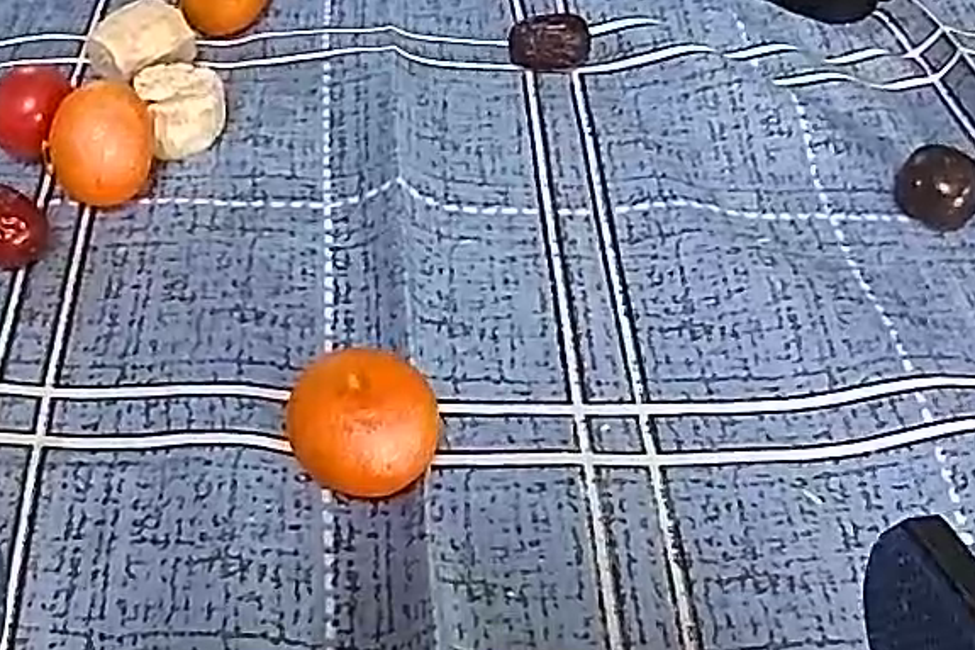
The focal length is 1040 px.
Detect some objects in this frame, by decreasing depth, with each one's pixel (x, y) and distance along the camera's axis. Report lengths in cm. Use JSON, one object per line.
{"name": "red dried date", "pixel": [557, 41], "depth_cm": 34.0}
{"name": "beige cut root piece", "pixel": [185, 102], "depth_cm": 30.5}

